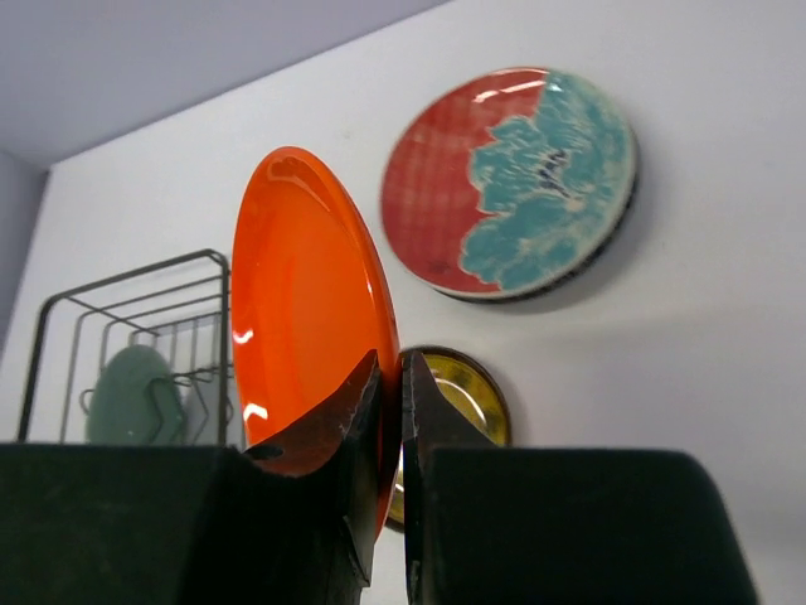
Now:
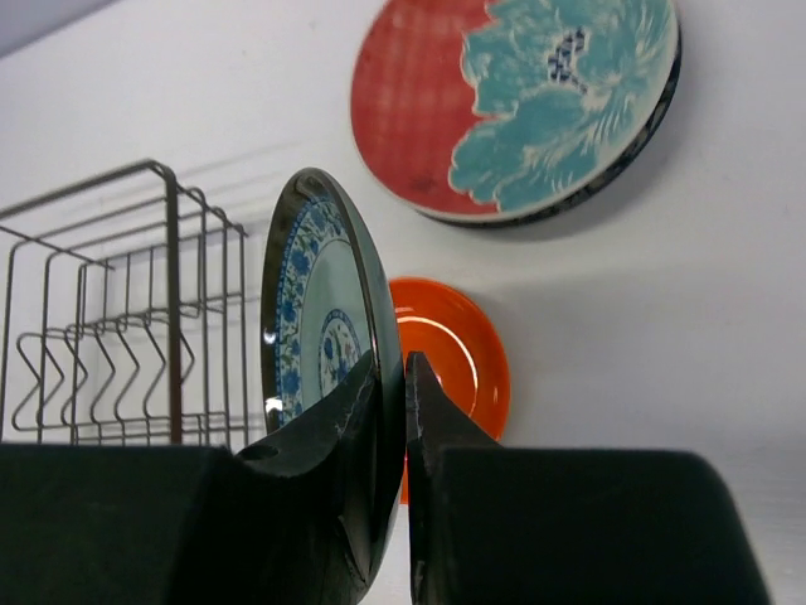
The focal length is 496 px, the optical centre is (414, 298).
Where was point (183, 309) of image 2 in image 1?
[228, 368]
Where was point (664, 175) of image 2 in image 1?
[634, 262]
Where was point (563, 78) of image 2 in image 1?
[550, 186]
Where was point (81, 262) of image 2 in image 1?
[133, 330]
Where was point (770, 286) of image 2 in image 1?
[722, 352]
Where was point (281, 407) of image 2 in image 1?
hidden
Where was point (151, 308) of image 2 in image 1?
[195, 369]
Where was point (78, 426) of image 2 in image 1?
hidden
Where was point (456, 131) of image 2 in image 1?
[465, 226]
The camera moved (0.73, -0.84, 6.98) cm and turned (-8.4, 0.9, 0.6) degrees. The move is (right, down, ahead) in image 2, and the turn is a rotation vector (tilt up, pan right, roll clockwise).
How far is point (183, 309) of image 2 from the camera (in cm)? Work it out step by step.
In image 1: (228, 368)
Lens distortion: small
Without the rotation = (228, 368) rotated by (8.4, -0.9, -0.6) degrees = (221, 297)
Shift in x = 221 - 183 = 38 px
Pixels from centre = 221 - 414 = -193 px
Depth = (focal length * move right - pixels from centre * move ahead) / shift = (496 * 0.73 - (-193) * 6.98) / 38 = (362.08 - (-1347.14)) / 38 = 1709.22 / 38 = 45.0 cm
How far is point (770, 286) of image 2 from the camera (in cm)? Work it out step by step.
In image 1: (722, 352)
Lens distortion: small
Without the rotation = (722, 352) rotated by (8.4, -0.9, -0.6) degrees = (710, 276)
Shift in x = 710 - 770 = -60 px
Pixels from centre = 710 - 414 = 296 px
Depth = (focal length * move right - pixels from centre * move ahead) / shift = (496 * 0.73 - 296 * 6.98) / (-60) = (362.08 - 2066.08) / (-60) = -1704 / (-60) = 28.4 cm
